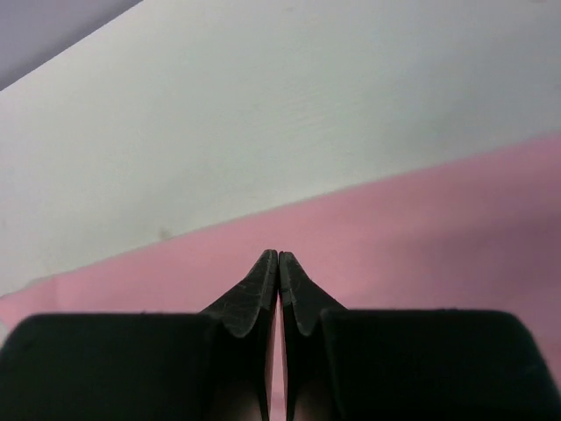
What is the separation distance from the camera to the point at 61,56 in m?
0.43

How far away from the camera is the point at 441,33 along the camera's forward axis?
244 mm

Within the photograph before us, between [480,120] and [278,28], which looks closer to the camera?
[480,120]

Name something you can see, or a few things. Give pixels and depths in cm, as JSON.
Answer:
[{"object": "pink cloth", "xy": [421, 228], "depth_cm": 24.7}]

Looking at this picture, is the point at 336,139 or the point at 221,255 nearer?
the point at 336,139

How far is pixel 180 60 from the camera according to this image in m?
0.35

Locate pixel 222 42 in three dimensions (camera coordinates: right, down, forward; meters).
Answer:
(-0.053, -0.158, 0.325)

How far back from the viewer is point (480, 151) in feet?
0.76

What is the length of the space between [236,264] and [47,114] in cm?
33.6

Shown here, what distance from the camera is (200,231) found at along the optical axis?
0.33m

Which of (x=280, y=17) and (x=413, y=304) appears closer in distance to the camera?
(x=413, y=304)

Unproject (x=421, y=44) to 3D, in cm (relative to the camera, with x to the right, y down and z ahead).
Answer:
(10.4, -12.1, 25.0)

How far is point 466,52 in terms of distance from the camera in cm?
23.7

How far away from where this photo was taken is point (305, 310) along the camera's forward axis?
0.08m

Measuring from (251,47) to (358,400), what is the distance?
32.8 centimetres

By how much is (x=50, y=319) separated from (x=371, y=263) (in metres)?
0.25

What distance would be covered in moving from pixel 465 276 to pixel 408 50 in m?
0.17

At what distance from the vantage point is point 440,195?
0.24m
